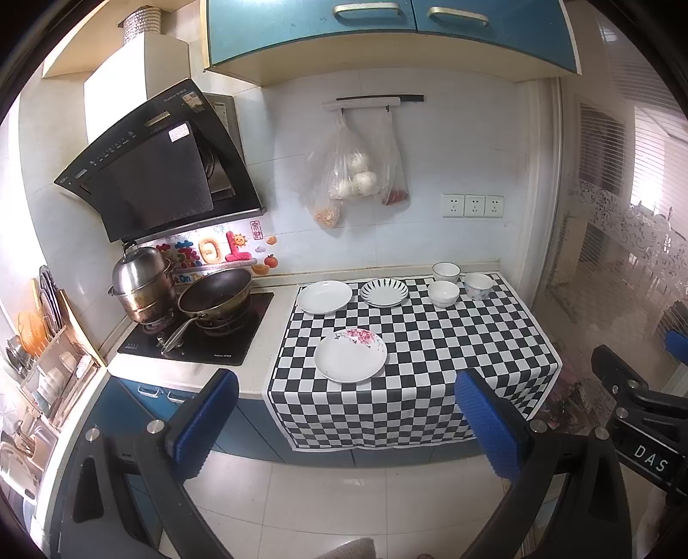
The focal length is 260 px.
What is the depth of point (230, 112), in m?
0.61
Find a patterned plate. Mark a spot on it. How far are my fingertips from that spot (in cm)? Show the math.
Where the fingertips would meet: at (342, 360), depth ≈ 13.1 cm
Patterned plate: at (385, 292), depth ≈ 89.3 cm
Forward = object depth - fingertip depth = 89.3 - 13.1 = 76.2 cm
Right of the fingertips ≈ 14.8 cm
Down from the fingertips ≈ -3.4 cm
Distance = √(forward² + right² + down²) = √(76.2² + 14.8² + (-3.4)²) = 77.7 cm
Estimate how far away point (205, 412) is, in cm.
8.2
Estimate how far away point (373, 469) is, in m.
0.96
